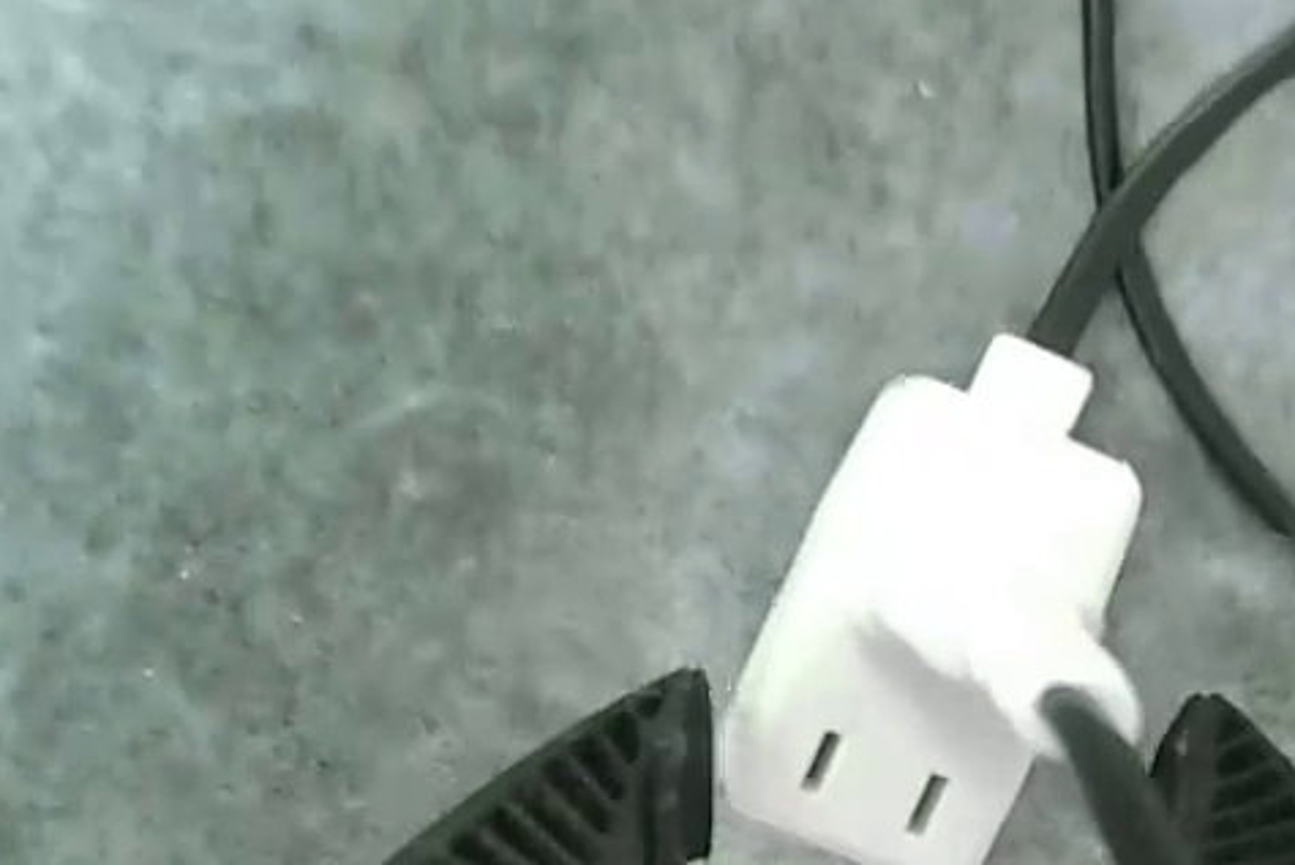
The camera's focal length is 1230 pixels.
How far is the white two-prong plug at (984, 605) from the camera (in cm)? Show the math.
Real size ≈ 5.6 cm
Edges: (867, 863), (1088, 376)
Apparent size = sqrt((1088 - 867)^2 + (863 - 376)^2) = 535 px
Depth = focal length * real size / apparent size = 1230 * 5.6 / 535 = 12.9 cm
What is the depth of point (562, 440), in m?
0.142
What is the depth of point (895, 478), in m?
0.123
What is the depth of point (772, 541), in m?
0.144
